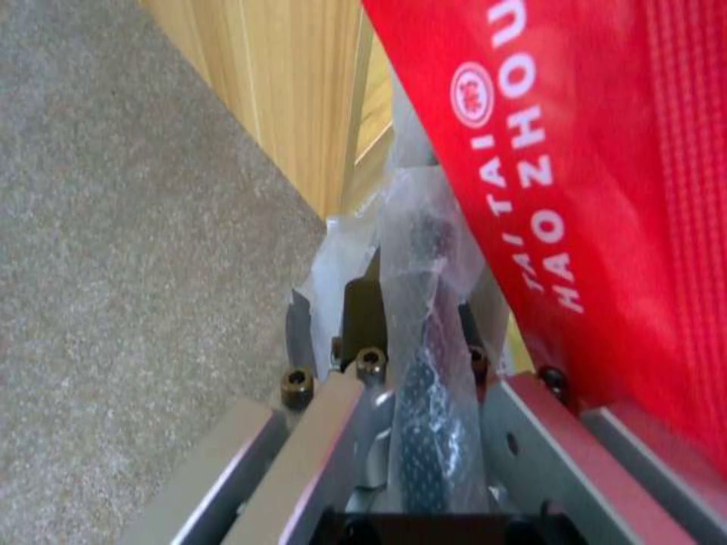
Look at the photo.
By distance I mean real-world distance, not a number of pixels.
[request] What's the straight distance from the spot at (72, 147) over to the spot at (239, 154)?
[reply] Roughly 17.1 centimetres
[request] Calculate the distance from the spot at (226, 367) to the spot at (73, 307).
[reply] Roughly 14.7 centimetres
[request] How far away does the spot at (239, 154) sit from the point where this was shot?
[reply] Roughly 41.1 centimetres
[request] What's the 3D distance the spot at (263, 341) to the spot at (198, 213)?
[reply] Roughly 12.5 centimetres
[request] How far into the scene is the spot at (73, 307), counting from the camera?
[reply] Roughly 34.0 centimetres
